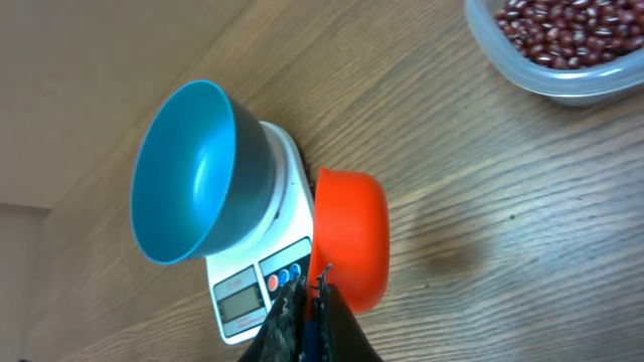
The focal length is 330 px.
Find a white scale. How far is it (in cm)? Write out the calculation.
Pixel: (265, 260)
Edge pixels: (226, 341), (300, 158)
Size in the image = √((300 − 226)² + (341 − 158)²) = 197 px
Physical size ≈ 20.1 cm
Distance from the camera = focal length × physical size / size in the image = 330 × 20.1 / 197 = 33.7 cm
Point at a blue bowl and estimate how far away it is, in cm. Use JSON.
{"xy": [204, 169], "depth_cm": 36.9}
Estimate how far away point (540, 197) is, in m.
0.210
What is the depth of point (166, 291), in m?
0.444
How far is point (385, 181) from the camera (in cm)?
27.9
